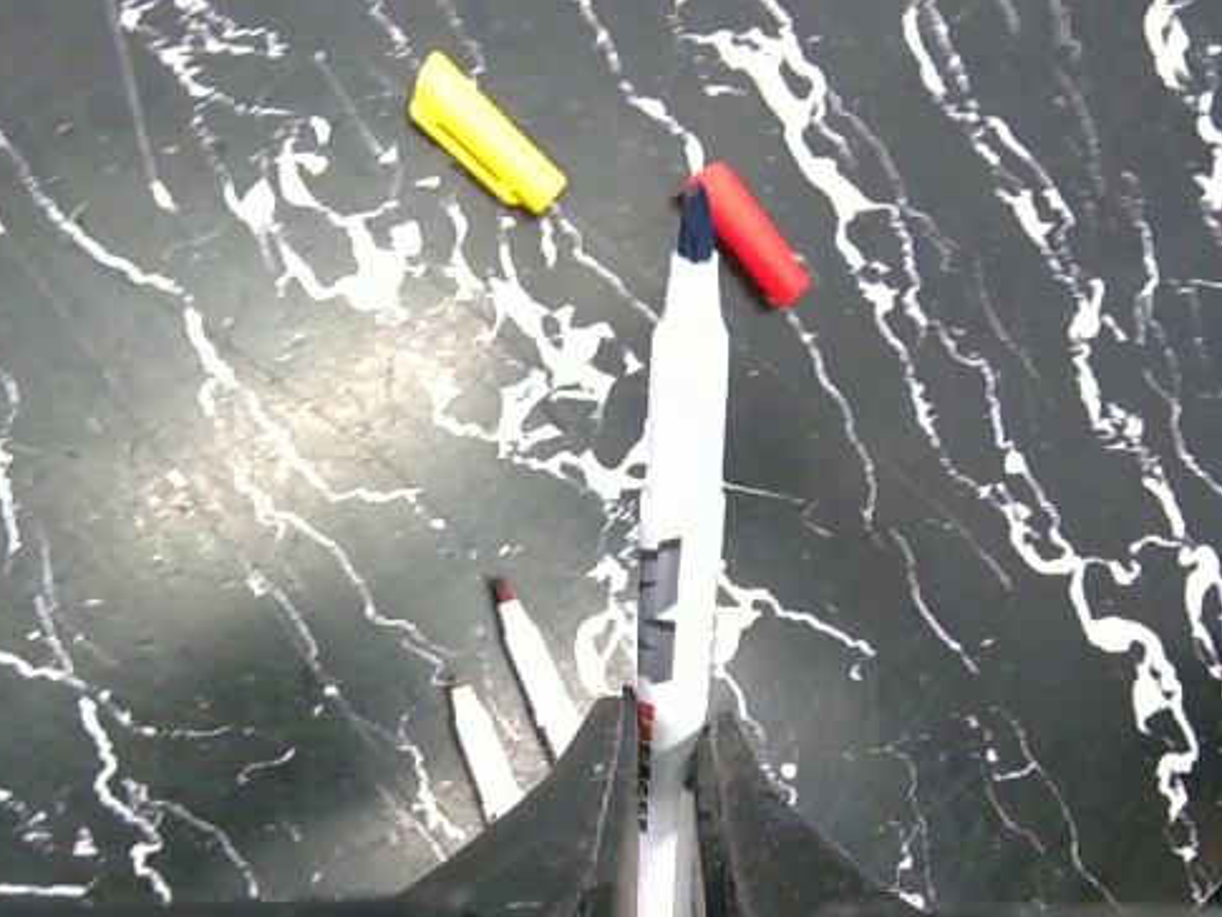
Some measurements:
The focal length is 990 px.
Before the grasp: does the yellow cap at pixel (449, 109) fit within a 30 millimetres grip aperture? Yes.
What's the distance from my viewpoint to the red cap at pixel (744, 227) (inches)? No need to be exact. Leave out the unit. 10
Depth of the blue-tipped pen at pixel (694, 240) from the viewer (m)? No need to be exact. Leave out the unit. 0.10
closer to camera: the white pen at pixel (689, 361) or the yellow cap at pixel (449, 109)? white pen
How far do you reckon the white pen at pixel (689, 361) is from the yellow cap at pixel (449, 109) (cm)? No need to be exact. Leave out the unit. 17
